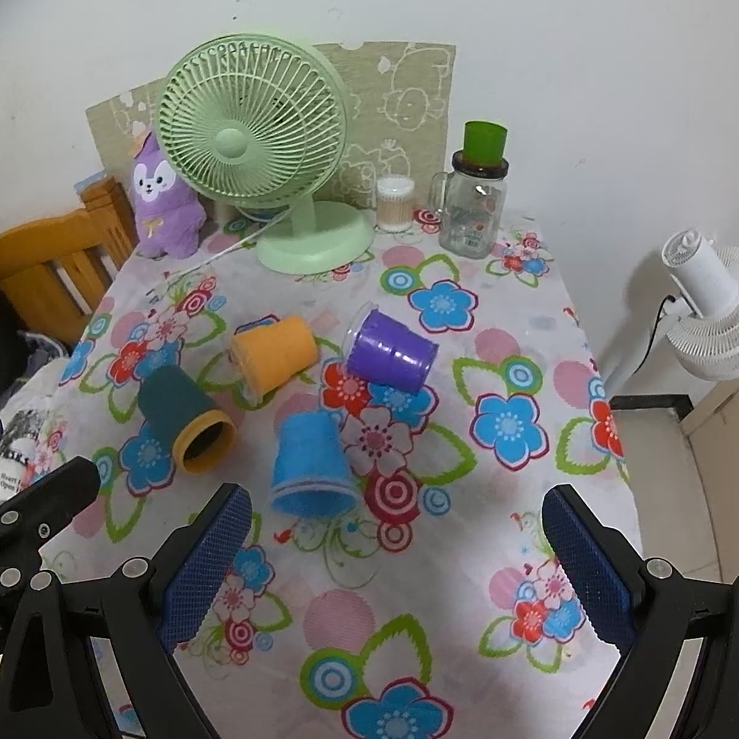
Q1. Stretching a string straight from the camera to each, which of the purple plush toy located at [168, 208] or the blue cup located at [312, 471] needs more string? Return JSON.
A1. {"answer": "the purple plush toy"}

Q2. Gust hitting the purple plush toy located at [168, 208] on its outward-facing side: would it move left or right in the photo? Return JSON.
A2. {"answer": "right"}

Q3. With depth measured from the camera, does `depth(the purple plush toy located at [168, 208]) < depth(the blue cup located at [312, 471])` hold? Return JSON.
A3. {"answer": "no"}

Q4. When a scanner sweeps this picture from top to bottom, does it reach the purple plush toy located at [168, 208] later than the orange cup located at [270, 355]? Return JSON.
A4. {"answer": "no"}

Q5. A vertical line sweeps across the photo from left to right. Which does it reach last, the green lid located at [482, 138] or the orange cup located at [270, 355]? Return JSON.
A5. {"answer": "the green lid"}

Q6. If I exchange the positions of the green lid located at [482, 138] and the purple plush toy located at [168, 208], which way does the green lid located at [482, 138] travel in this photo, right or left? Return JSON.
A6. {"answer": "left"}

